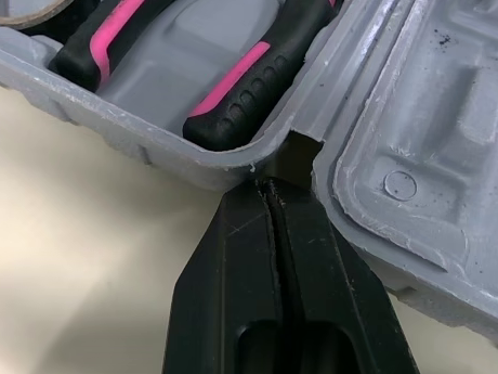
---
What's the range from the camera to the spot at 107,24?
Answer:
I'd say 0.104 m.
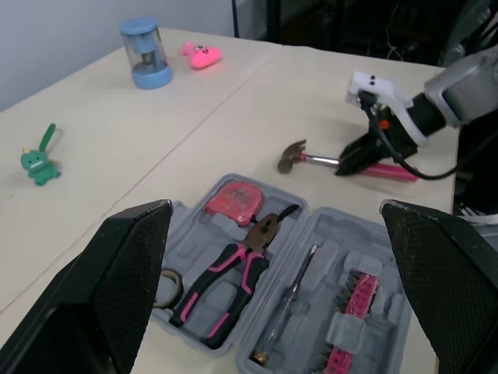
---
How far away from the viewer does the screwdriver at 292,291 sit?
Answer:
Around 0.298 m.
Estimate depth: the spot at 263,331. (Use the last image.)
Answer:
Roughly 0.272 m from the viewpoint.
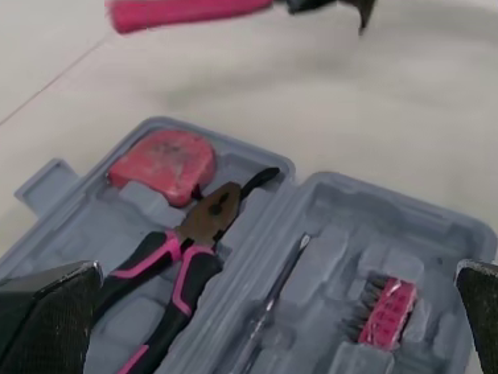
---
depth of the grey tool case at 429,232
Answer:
0.322 m.
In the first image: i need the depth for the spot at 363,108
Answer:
It's 0.100 m away.
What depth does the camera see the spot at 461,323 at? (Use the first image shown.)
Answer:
0.089 m or so.
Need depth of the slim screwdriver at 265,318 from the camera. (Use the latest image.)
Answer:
It's about 0.275 m away.
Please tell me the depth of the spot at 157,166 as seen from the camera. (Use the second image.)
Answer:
About 0.457 m.
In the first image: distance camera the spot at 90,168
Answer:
Its depth is about 0.106 m.
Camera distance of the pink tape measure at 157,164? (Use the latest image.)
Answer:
It's about 0.347 m away.
